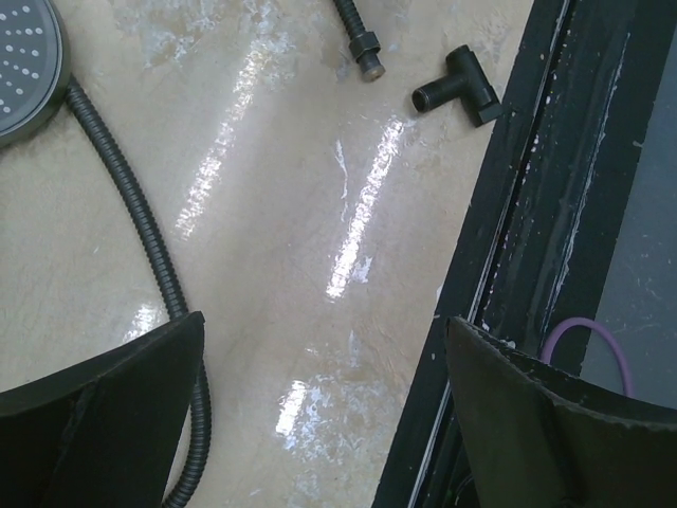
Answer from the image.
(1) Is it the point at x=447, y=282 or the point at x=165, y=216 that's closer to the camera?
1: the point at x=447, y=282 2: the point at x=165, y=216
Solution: 2
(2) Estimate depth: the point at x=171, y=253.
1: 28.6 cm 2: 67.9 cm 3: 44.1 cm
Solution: 1
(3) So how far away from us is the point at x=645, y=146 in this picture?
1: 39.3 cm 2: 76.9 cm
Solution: 1
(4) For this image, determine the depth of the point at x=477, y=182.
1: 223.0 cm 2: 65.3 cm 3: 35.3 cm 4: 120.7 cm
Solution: 3
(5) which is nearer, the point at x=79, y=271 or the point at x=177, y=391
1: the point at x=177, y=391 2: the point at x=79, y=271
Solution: 1
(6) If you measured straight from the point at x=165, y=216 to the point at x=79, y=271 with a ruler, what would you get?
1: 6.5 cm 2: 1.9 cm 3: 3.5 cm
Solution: 1
